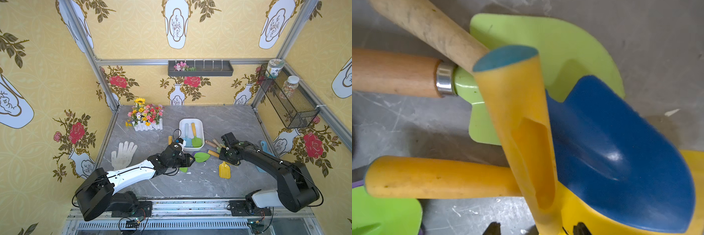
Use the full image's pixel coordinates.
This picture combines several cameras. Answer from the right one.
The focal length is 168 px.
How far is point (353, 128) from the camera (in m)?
0.14
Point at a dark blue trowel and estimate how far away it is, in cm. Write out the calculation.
Pixel: (620, 154)
Edges: (581, 200), (649, 124)
Size in the image = sqrt((649 - 581)^2 + (200 - 124)^2) = 102 px
Actual size: about 5.5 cm
Distance from the camera = focal length * actual size / size in the image = 168 * 5.5 / 102 = 9.1 cm
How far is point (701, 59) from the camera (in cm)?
9.7
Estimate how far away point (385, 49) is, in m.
0.12
